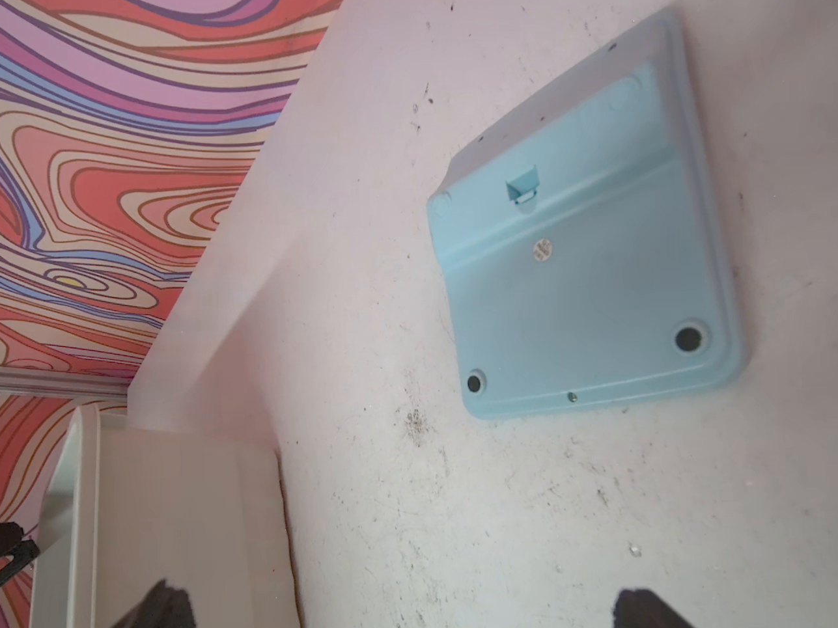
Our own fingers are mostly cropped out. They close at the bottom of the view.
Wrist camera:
<question>Which way, and how far, should the hand shift sideways to be centered on the blue calculator at (590, 281)? Use cm.</question>
<answer>Right 7.2 cm.</answer>
<question>Along the approach axis only, how far from the fingertips to the blue calculator at (590, 281)? Use cm.</question>
<answer>Approx. 11.1 cm.</answer>
<question>how far up or down should you move the gripper, in its own frame, to line up on the blue calculator at (590, 281)? Use cm.</question>
<answer>Up 3.7 cm.</answer>
